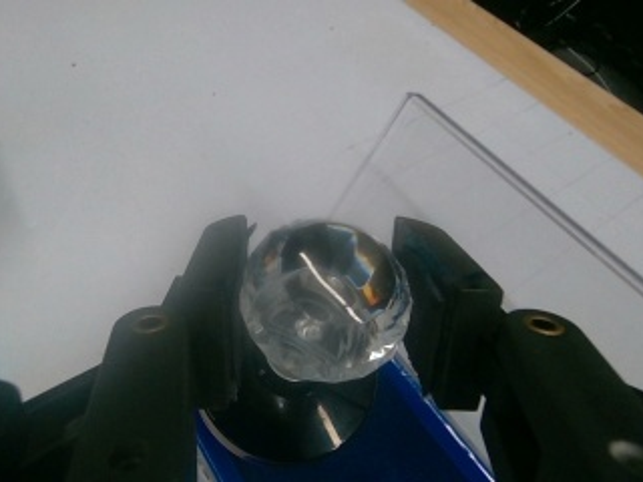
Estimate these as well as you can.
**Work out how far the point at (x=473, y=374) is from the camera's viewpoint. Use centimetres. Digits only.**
8.2

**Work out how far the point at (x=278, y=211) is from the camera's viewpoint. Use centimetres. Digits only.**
23.3

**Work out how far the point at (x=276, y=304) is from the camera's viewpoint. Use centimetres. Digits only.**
8.7

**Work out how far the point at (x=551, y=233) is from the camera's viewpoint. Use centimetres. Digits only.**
14.4

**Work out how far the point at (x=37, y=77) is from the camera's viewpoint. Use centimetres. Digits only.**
26.0

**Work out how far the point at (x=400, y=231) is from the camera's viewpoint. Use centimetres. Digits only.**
9.9

